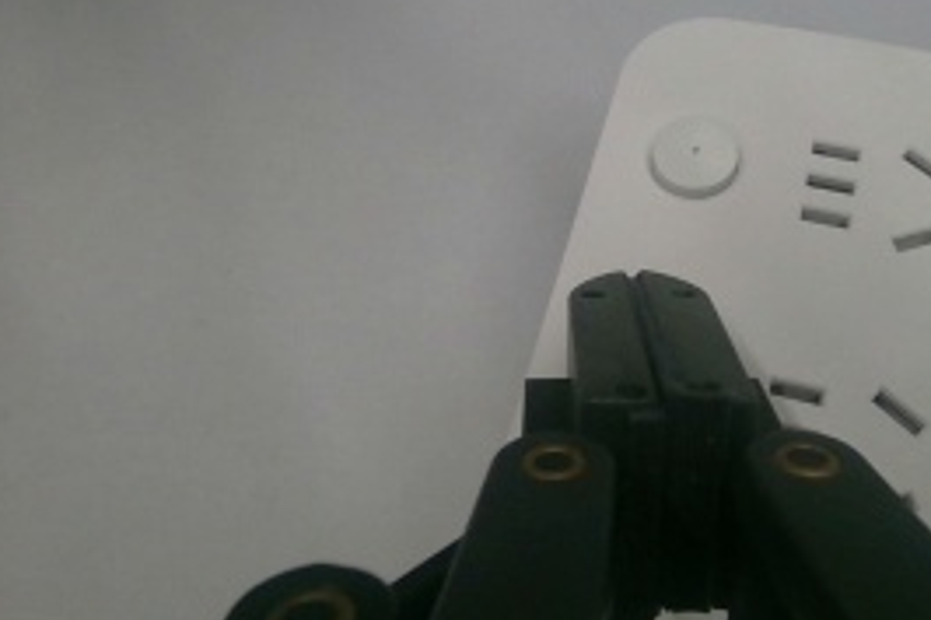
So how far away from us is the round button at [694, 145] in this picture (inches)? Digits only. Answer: 5.0
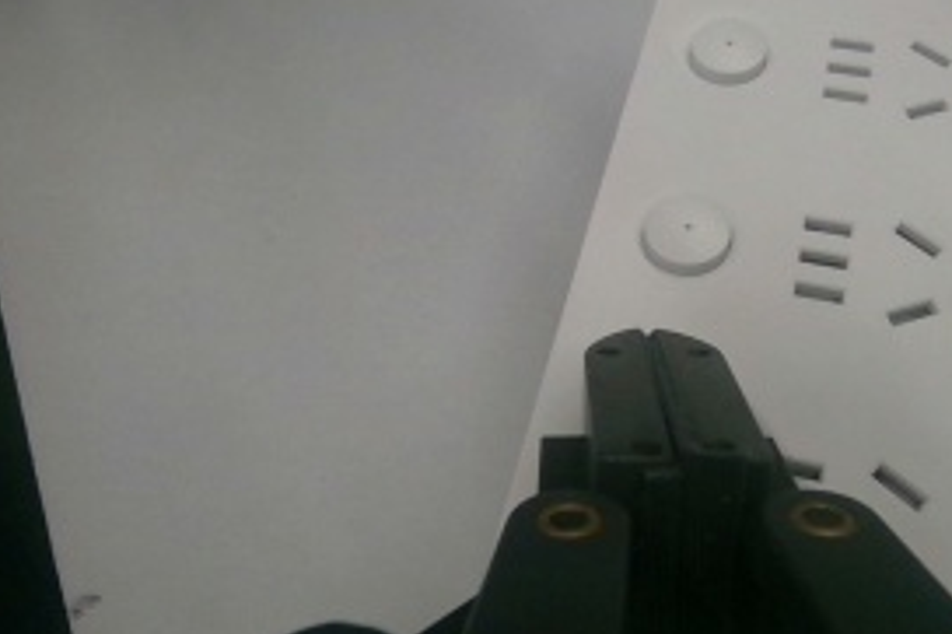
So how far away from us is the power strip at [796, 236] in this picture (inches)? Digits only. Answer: 4.9
